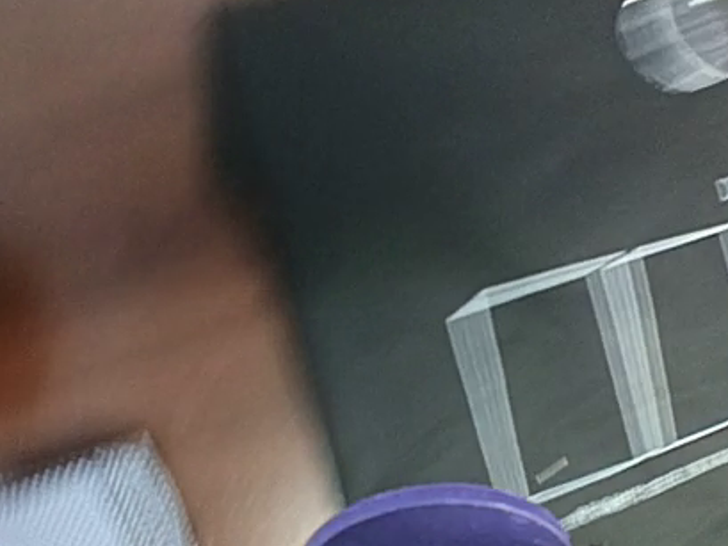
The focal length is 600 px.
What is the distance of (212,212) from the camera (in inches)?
10.13

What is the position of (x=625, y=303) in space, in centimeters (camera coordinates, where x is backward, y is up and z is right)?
(-25.3, -1.4, 11.8)

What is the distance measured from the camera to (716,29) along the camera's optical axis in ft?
0.839

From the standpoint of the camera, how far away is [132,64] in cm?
26.0

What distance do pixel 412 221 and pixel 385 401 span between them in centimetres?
7.6

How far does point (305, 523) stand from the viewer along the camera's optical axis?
253mm

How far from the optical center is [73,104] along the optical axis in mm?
259

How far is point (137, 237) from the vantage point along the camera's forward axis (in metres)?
0.257

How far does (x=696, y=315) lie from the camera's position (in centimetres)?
25.3

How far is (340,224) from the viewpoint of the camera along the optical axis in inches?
9.70

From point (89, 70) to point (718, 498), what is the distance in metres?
0.376

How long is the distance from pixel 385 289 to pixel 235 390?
0.080 m

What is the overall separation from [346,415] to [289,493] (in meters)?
0.049

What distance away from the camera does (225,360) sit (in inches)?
10.06

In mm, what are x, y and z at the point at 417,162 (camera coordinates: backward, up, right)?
(-250, 47, 22)

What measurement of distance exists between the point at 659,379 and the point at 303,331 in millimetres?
164

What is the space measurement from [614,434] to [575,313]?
0.199 ft

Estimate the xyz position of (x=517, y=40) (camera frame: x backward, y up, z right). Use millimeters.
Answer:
(-254, 108, 69)
